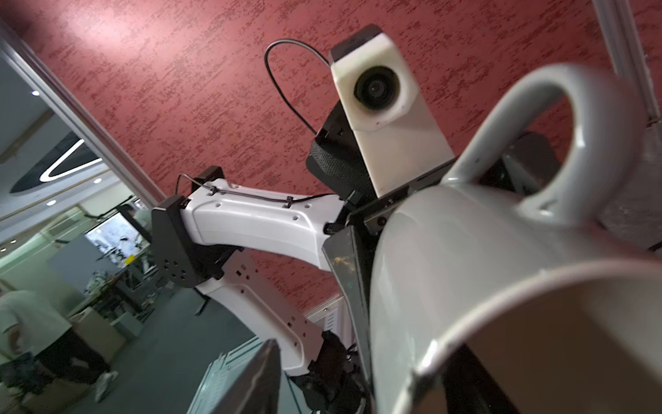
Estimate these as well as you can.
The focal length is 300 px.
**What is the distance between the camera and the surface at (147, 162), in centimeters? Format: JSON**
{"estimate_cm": 73.4}

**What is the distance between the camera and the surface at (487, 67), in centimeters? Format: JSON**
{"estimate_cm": 58.8}

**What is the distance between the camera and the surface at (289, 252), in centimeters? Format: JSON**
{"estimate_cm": 32.5}

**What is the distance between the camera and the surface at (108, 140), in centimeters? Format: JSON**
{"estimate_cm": 71.1}

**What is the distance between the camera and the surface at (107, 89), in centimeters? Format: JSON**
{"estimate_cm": 67.2}

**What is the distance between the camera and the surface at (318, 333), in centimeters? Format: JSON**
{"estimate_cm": 49.6}

